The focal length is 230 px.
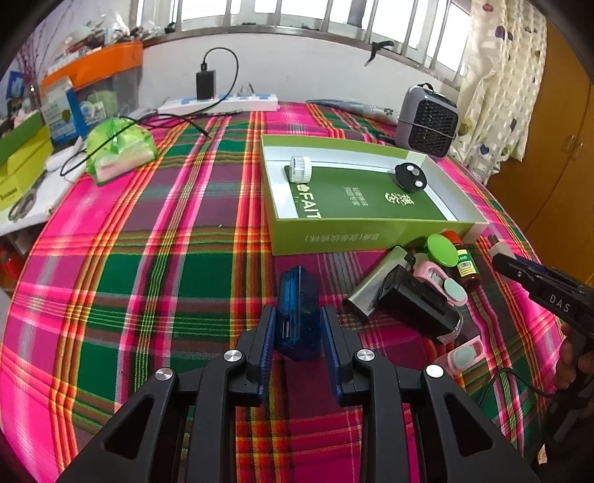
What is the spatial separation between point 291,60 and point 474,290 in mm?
682

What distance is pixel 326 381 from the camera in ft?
0.375

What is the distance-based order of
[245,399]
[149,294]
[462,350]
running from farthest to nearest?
1. [149,294]
2. [462,350]
3. [245,399]

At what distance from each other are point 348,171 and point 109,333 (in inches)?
11.19

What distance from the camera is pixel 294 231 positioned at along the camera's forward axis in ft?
0.482

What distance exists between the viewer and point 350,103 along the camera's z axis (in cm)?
45.8

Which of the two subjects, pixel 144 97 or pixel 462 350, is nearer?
pixel 462 350

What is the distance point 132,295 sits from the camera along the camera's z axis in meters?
0.128

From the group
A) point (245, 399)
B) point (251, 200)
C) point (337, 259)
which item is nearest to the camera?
point (245, 399)

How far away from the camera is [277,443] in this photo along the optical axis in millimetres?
88

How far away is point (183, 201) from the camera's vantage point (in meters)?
0.193

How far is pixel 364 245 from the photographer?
0.566 feet

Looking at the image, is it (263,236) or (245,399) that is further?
(263,236)

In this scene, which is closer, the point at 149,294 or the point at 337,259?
the point at 149,294

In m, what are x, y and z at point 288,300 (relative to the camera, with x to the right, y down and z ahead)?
(-0.004, 0.026, 0.121)

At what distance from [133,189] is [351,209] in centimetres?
23.5

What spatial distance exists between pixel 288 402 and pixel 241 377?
52mm

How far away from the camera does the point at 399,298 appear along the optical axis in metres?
0.129

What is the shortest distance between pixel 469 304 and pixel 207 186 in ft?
0.901

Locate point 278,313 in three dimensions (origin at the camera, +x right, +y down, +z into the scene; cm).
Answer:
(-0.9, 3.2, 11.8)

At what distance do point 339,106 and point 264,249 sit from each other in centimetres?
48.5

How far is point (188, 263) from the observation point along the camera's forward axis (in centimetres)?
15.2

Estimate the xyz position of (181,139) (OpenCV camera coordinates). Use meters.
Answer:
(-0.172, -0.169, 0.282)
